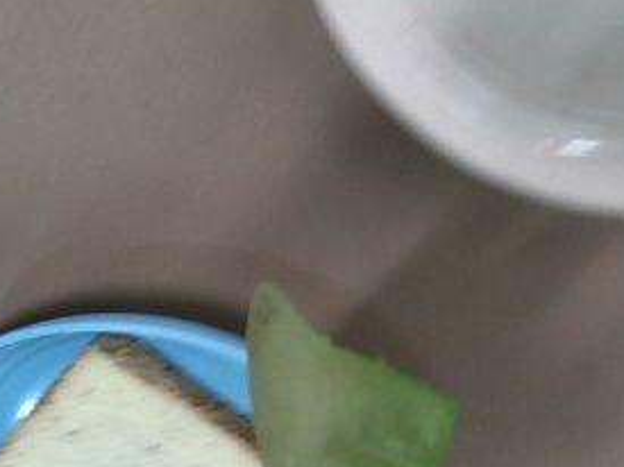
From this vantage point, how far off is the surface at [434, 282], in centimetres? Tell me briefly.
From the lens, the surface at [434, 282] is about 30.4 cm away.

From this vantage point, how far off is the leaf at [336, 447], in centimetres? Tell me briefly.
From the lens, the leaf at [336, 447] is about 14.0 cm away.

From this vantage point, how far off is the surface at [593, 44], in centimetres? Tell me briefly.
From the lens, the surface at [593, 44] is about 24.7 cm away.

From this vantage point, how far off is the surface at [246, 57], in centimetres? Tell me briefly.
From the lens, the surface at [246, 57] is about 27.4 cm away.

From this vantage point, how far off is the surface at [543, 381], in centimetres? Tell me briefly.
From the lens, the surface at [543, 381] is about 31.9 cm away.

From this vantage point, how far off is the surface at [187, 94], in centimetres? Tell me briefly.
From the lens, the surface at [187, 94] is about 28.3 cm away.

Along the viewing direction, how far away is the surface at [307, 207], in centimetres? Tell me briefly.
The surface at [307, 207] sits 29.7 cm from the camera.

